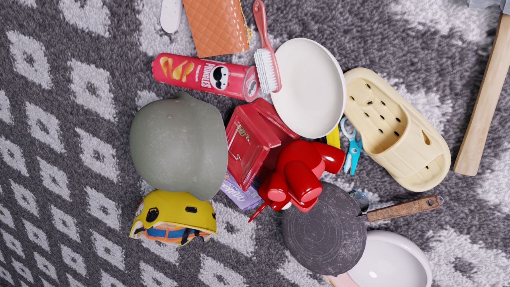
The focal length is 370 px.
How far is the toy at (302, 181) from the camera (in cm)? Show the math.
Opposite edges: (299, 140), (250, 222)
Physical size across the view ≈ 19.0 cm
Size in pixels = sqrt((299 - 250)^2 + (222 - 140)^2) = 96 px
Depth = focal length * physical size / size in pixels = 370 * 19.0 / 96 = 73.2 cm
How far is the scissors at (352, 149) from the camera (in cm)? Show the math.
Opposite edges: (346, 117), (350, 174)
Physical size across the view ≈ 11.3 cm
Size in pixels = sqrt((350 - 346)^2 + (174 - 117)^2) = 57 px
Depth = focal length * physical size / size in pixels = 370 * 11.3 / 57 = 73.4 cm
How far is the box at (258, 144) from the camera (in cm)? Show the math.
Opposite edges: (239, 187), (299, 135)
Physical size across the view ≈ 16.9 cm
Size in pixels = sqrt((299 - 239)^2 + (187 - 135)^2) = 79 px
Depth = focal length * physical size / size in pixels = 370 * 16.9 / 79 = 79.2 cm
